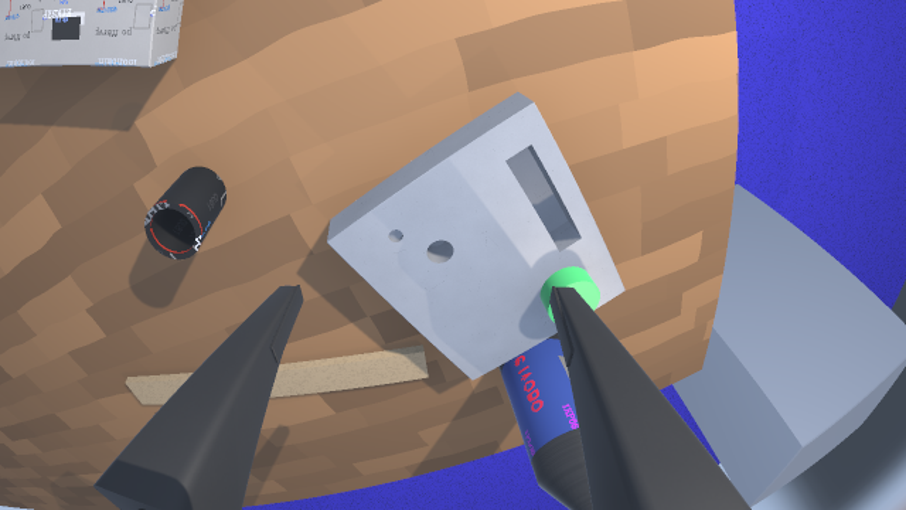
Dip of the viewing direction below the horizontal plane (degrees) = 55
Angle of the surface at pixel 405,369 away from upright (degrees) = 90
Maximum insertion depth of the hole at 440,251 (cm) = 2.0
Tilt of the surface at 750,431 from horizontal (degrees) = 90
